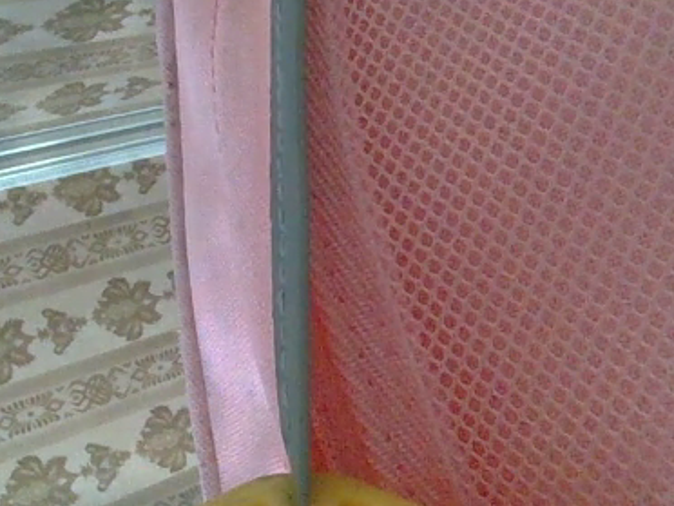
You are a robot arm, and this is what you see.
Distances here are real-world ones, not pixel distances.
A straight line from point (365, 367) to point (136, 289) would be 66.6 cm long.
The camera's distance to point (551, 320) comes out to 10.7 cm.
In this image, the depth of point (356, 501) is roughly 8.2 cm.
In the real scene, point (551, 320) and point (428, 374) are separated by 2.1 cm, point to point.
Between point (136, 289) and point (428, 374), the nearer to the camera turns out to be point (428, 374).
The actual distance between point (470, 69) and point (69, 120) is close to 67.6 cm.
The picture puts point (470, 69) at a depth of 11.3 cm.
